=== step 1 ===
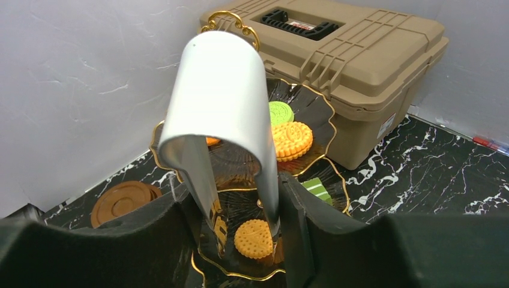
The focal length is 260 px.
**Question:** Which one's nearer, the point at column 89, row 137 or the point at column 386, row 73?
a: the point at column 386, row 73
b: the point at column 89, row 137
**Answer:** a

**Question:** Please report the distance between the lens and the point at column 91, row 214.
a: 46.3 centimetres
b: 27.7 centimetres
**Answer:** a

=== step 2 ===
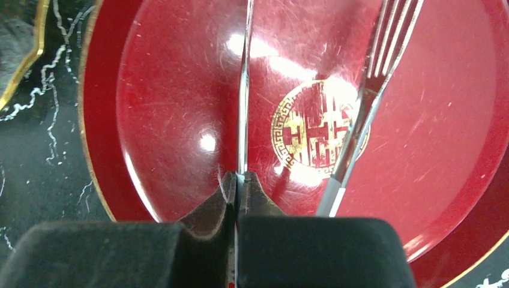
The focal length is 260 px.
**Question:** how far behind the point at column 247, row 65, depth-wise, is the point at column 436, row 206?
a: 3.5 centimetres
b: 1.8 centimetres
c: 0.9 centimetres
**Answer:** a

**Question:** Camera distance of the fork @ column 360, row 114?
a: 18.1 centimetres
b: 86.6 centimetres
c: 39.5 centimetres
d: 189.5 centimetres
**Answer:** a

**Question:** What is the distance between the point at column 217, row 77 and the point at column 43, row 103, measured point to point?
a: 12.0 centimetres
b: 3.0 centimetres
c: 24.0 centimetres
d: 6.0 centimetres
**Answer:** a

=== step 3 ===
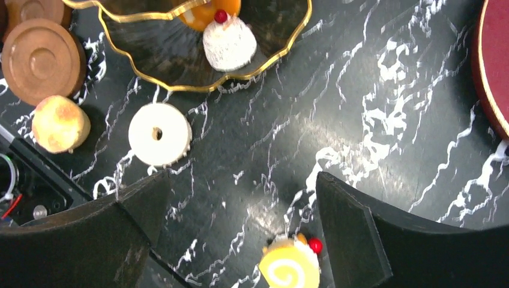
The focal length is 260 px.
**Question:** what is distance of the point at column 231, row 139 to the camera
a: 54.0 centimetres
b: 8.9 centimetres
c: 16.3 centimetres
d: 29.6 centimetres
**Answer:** d

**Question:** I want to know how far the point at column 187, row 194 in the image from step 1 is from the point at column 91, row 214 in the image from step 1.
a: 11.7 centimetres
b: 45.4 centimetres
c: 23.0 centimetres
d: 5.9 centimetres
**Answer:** b

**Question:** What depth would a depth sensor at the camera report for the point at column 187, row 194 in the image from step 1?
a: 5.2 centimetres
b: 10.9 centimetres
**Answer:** b

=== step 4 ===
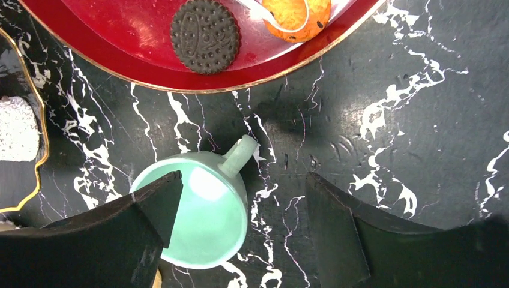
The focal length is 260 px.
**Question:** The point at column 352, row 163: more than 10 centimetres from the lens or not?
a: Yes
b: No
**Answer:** a

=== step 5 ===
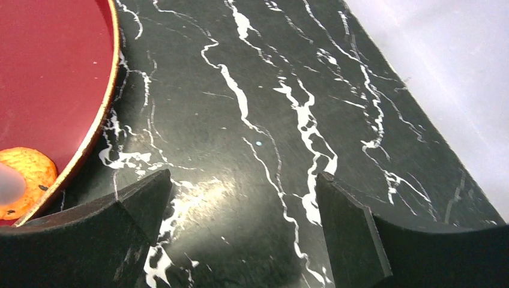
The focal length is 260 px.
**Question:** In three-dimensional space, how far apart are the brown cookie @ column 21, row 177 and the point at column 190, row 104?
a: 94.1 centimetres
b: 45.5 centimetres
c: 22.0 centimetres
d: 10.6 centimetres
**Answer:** d

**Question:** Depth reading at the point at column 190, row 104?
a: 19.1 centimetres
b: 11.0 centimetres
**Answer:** a

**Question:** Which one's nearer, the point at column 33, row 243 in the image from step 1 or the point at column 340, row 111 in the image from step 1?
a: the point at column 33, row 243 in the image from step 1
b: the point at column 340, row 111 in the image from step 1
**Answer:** a

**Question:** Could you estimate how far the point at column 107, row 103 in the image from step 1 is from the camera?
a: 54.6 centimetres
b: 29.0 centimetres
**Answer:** a

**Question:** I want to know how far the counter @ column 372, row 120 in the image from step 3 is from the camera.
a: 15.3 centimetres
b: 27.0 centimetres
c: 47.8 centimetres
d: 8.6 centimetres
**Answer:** b

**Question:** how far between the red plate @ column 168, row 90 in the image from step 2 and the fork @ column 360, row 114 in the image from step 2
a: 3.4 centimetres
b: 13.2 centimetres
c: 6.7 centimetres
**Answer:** b

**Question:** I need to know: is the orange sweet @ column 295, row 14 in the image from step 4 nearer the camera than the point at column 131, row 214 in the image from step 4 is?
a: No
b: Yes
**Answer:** a

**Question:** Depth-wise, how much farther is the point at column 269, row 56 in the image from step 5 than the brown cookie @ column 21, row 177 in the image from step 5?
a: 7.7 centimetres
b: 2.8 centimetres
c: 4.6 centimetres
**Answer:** a

